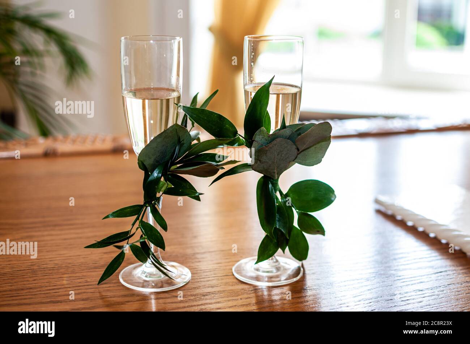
gripper aperture needed for the glass stem @ x=152, y=247?
0.8 centimeters.
Tell me how long the green leaf @ x=256, y=112 is, end to end.
(A) 2.7 centimeters
(B) 0.6 centimeters
(C) 1.3 centimeters
(D) 5.9 centimeters
(D)
Planning a pinch grasp on the sparkling wine @ x=149, y=113: how wide is it?
(A) 9.1 centimeters
(B) 17.7 centimeters
(C) 4.7 centimeters
(D) 2.4 centimeters
(C)
Which is larger when measured along its greatest length, the champagne flute @ x=145, y=123 or the glass base @ x=268, y=271?
(A) the glass base
(B) the champagne flute
(B)
Guess how far the champagne flute @ x=145, y=123 is from the lens.
(A) 122.8 centimeters
(B) 65.3 centimeters
(B)
